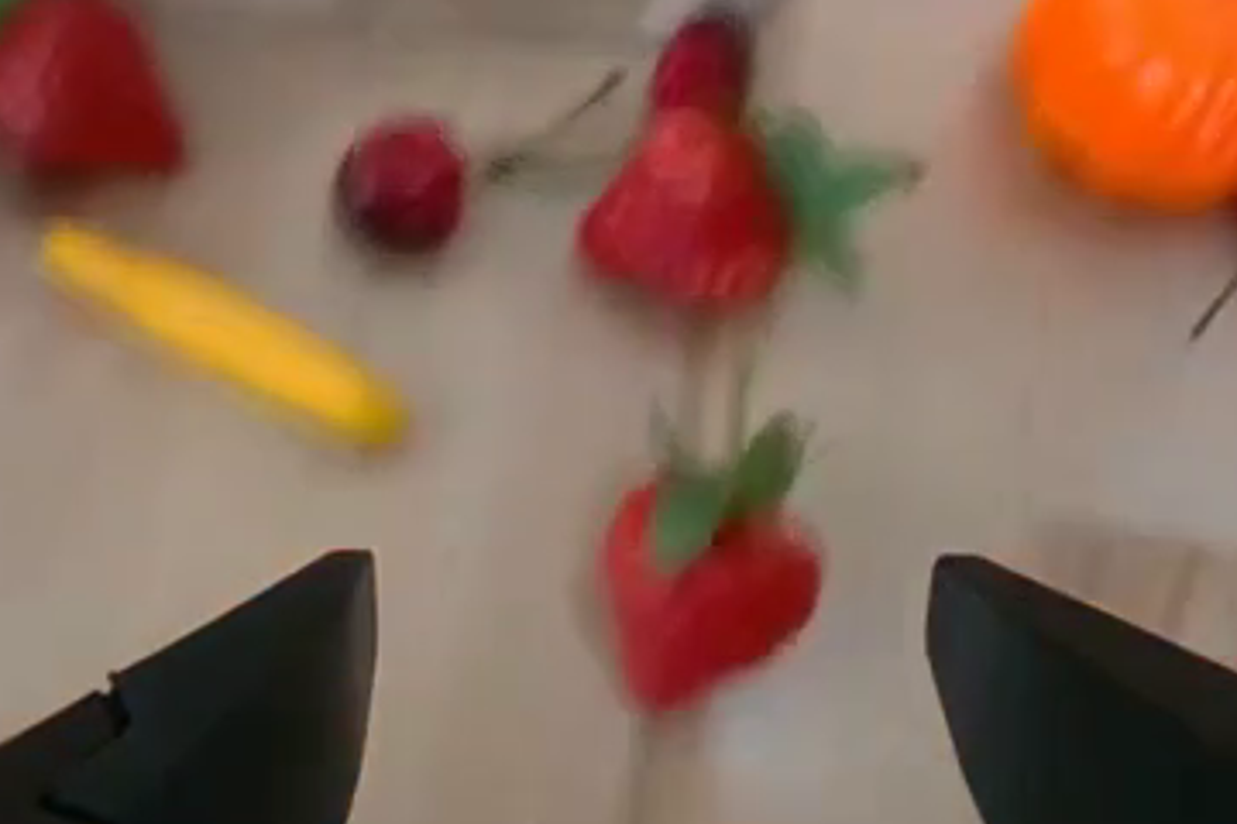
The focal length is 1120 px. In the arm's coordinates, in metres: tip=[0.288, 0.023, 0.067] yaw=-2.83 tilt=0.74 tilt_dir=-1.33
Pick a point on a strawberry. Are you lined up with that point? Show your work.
Strawberry: pixel (706, 575)
Where the gripper would land if it went straight down: (596, 694)
Offset right in the picture ≈ 0.014 m
Offset up in the picture ≈ 0.014 m
Picture right, in the arm's axes = (cos(yaw), sin(yaw)) = (cos(-2.83), sin(-2.83)) = (-0.952, -0.307)
Picture up, in the arm's axes = (-sin(yaw), cos(yaw)) = (0.307, -0.952)
Move = offset right · picture right + offset up · picture up = 0.014 · (-0.952, -0.307) + 0.014 · (0.307, -0.952) = (-0.009, -0.018) m
Goal = tip + move = (0.288, 0.023) + (-0.009, -0.018) = (0.279, 0.005) m
Length of the move = √((-0.009)² + (-0.018)²) = 0.02012 m
Lined up (within 0.02 m)? 0.02012 ≥ 0.02, so no
